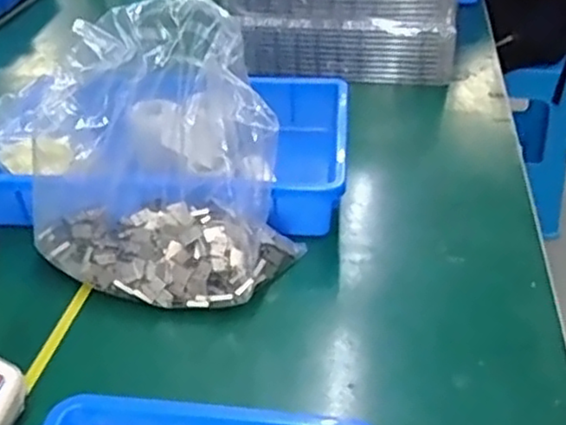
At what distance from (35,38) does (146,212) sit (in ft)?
2.676

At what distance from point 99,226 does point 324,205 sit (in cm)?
20.5

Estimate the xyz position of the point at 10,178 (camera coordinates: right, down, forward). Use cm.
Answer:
(-25.3, -3.1, 63.2)

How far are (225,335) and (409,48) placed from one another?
52.9cm

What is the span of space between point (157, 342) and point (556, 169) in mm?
1722

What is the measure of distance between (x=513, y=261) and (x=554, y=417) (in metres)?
0.183

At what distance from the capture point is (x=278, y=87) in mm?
806

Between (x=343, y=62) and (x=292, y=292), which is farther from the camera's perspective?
(x=343, y=62)

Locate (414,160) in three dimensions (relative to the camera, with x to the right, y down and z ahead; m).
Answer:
(0.188, -0.074, 0.994)

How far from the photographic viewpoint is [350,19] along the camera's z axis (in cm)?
92.3

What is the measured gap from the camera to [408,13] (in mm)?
909

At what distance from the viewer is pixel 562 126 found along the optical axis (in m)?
1.940

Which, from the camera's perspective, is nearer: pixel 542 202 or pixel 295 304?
pixel 295 304

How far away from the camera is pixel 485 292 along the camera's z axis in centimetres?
57.6

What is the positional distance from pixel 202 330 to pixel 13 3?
2.999 feet

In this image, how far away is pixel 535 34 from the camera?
167.4 cm

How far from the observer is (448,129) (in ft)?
3.130

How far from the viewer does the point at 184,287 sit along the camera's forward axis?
21.81 inches

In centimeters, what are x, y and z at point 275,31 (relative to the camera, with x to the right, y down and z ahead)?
(-1.0, -24.4, 94.3)

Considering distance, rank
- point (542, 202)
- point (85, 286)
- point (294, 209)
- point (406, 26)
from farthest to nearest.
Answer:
point (542, 202)
point (406, 26)
point (294, 209)
point (85, 286)

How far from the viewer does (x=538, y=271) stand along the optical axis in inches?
23.61

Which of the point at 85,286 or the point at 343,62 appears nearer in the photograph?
the point at 85,286

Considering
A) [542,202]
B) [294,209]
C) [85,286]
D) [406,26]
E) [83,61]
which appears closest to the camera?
[83,61]
